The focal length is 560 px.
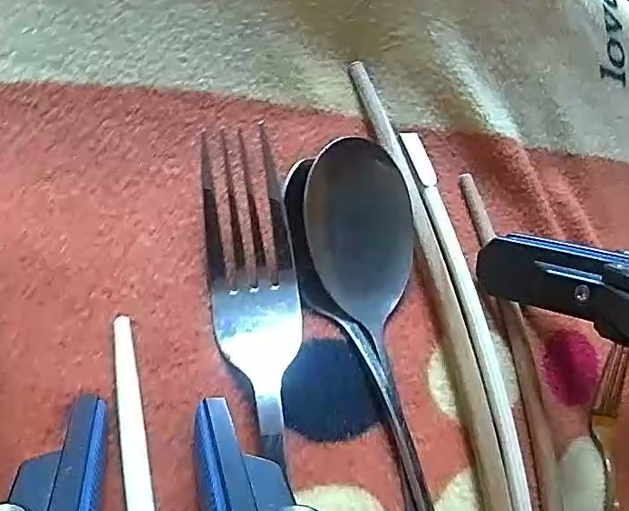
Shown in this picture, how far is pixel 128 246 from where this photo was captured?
0.138 metres

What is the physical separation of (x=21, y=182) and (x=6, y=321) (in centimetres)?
3.9

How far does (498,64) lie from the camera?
21.4 cm

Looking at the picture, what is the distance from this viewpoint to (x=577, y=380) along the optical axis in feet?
0.619

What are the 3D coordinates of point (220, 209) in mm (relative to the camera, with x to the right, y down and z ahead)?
(-26, -13, 152)

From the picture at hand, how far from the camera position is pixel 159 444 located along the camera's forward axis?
0.395ft

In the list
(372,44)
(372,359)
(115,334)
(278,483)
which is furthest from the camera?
(372,44)

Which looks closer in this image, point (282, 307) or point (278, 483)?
point (278, 483)

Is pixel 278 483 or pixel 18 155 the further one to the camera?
pixel 18 155

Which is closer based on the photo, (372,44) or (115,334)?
(115,334)

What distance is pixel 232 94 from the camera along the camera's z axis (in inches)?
6.63

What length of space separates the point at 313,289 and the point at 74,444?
3.00 inches

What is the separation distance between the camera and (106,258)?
134mm

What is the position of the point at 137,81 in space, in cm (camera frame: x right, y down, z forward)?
(-5.0, -5.3, 15.4)

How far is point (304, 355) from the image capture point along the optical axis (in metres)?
0.144

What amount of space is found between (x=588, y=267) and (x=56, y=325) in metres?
0.148

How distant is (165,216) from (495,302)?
0.368 ft

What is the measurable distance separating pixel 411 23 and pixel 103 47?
11.3cm

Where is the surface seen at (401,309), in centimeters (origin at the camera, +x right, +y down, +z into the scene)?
(2.6, 1.5, 16.5)

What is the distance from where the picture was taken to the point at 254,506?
8.8 centimetres

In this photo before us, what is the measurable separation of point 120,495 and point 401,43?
17.4 cm

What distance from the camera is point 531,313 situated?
0.190m

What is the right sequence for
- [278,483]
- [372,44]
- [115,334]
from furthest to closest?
[372,44]
[115,334]
[278,483]
